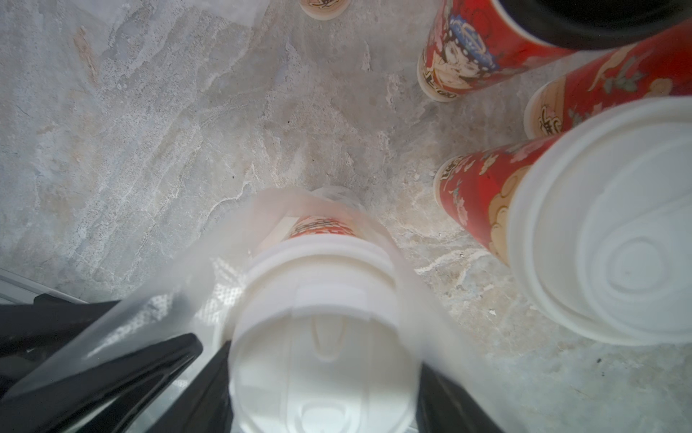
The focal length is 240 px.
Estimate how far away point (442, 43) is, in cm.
15.9
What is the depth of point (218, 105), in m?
0.27
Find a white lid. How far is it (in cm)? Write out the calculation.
Position in the image: (599, 232)
Opposite edges: (599, 114), (599, 339)
Span in the image = 339 - 114 = 225 px
Real span ≈ 8.4 cm
Depth = focal length · real span / span in the image = 240 · 8.4 / 225 = 9.0 cm
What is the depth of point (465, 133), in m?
0.25
